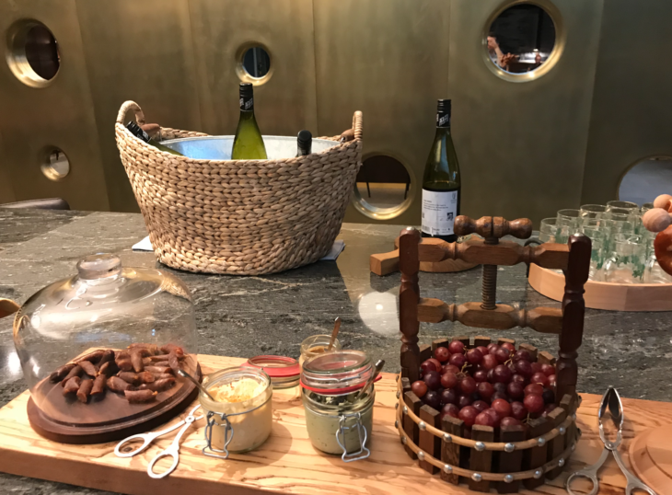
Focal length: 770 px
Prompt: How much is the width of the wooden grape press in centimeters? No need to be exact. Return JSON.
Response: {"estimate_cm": 22}

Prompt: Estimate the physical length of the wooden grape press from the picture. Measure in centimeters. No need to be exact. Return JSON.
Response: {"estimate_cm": 34}

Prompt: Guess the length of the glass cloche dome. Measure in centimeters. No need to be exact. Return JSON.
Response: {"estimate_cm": 27}

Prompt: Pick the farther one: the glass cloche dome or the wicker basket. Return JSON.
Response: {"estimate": "wicker basket"}

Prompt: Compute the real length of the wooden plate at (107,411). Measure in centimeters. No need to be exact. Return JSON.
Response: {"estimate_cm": 23}

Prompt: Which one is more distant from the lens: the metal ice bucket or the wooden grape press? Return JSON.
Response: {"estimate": "metal ice bucket"}

